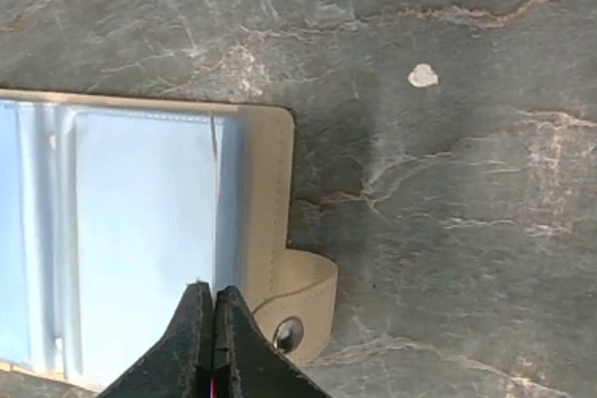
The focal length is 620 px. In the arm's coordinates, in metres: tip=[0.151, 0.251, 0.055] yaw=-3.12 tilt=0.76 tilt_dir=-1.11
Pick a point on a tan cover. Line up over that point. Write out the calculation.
Tan cover: at (290, 284)
Spot straight below the gripper: (266, 258)
Error right in the image ≈ 0.007 m
Error up in the image ≈ -0.008 m
Image right, in the arm's axes = (cos(yaw), sin(yaw)) = (cos(-3.12), sin(-3.12)) = (-1.000, -0.022)
Image up, in the arm's axes = (-sin(yaw), cos(yaw)) = (0.022, -1.000)
Move = error right * image right + error up * image up = 0.007 * (-1.000, -0.022) + (-0.008) * (0.022, -1.000) = (-0.007, 0.008) m
Goal = tip + move = (0.151, 0.251) + (-0.007, 0.008) = (0.144, 0.259) m
Length of the move = sqrt((-0.007)^2 + 0.008^2) = 0.011 m
Lined up to begin with (within 0.02 m)? 0.011 < 0.02, so yes
